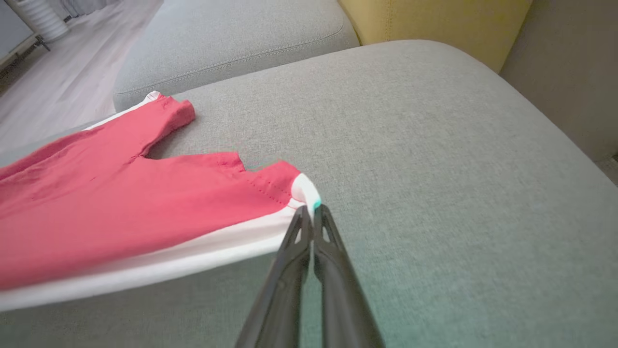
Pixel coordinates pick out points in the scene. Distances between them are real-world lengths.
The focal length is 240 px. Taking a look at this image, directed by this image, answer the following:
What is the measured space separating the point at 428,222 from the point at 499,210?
0.182ft

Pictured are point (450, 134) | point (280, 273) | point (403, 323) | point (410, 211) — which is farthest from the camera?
point (450, 134)

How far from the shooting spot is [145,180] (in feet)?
0.682

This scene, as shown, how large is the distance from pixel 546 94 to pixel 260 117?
57.0 cm

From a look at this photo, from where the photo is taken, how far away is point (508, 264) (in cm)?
15.6

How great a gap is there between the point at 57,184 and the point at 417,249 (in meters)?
0.334

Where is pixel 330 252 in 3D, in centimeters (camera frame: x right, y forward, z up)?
(0.7, 7.8, -1.9)

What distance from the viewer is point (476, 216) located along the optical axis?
0.575 ft

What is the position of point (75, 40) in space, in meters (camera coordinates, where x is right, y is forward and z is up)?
(-2.109, 2.011, 1.374)

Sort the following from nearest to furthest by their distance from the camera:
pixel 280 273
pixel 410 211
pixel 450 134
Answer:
pixel 280 273 < pixel 410 211 < pixel 450 134

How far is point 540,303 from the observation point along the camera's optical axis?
0.143 m

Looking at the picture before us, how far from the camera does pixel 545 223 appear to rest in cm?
16.8

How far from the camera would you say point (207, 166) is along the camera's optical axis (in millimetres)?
214

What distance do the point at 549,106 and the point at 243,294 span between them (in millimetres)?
647

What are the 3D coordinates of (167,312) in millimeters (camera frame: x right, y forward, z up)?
(-102, 168, -86)

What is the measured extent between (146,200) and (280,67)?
0.275m

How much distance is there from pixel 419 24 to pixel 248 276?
501 mm

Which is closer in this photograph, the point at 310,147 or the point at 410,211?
the point at 410,211

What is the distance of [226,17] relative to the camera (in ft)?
1.688

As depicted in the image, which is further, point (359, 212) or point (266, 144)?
point (266, 144)

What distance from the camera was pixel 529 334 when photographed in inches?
5.35

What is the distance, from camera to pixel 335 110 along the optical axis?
261 millimetres

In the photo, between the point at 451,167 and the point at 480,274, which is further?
the point at 451,167
